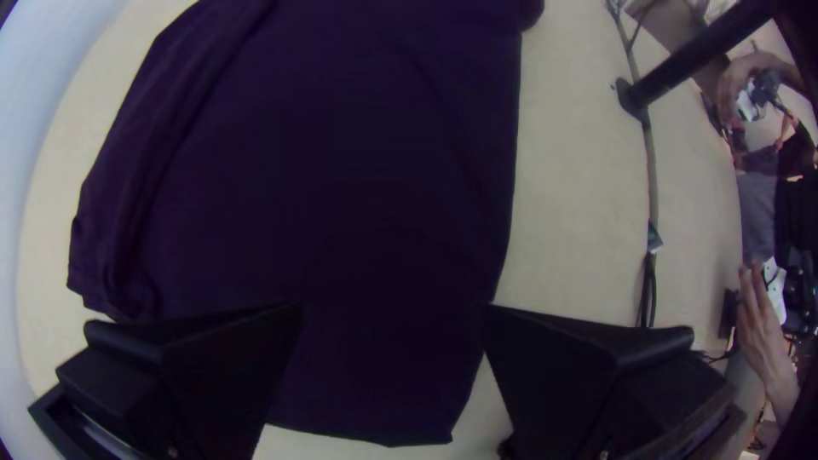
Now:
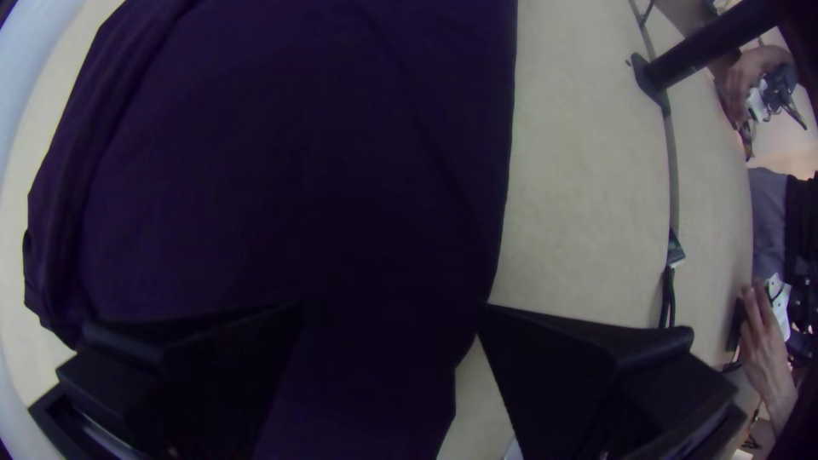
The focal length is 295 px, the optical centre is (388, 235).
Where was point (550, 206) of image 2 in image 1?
[545, 205]
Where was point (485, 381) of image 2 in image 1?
hidden
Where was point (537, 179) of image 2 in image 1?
[534, 184]
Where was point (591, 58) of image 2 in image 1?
[580, 86]
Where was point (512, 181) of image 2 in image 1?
[516, 186]
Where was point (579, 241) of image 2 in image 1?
[569, 232]
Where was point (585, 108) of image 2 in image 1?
[574, 128]
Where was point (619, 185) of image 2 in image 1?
[602, 189]
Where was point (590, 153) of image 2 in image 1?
[577, 164]
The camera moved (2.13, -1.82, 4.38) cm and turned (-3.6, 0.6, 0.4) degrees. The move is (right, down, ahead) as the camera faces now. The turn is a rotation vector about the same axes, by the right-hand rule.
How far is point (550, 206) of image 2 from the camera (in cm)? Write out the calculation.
In image 1: (545, 205)
Lens distortion: too large to triangulate
Depth: about 13.9 cm
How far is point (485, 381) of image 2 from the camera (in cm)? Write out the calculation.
In image 1: hidden, so can't triangulate
Depth: about 13.1 cm
